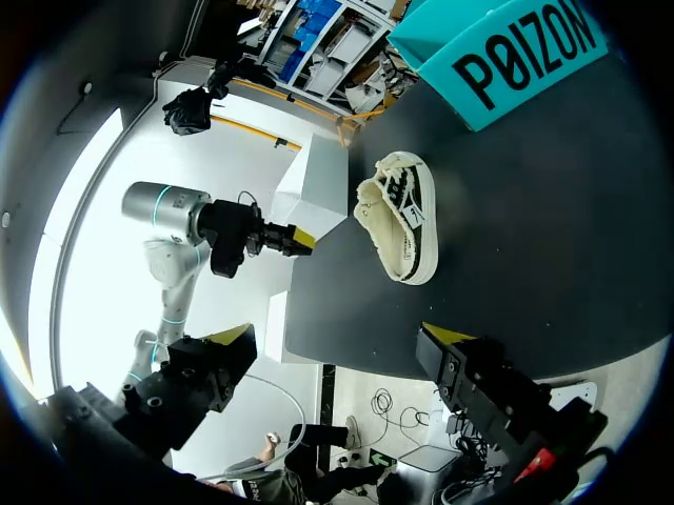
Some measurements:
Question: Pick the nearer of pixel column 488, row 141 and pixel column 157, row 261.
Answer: Pixel column 488, row 141.

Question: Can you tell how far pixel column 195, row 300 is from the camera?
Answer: 52.0 inches.

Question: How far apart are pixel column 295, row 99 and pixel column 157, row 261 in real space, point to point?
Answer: 80.4 inches.

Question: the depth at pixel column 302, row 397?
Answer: 60.0 inches.

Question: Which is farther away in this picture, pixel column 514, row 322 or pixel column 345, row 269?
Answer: Pixel column 345, row 269.

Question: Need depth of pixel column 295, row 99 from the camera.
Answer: 68.3 inches.

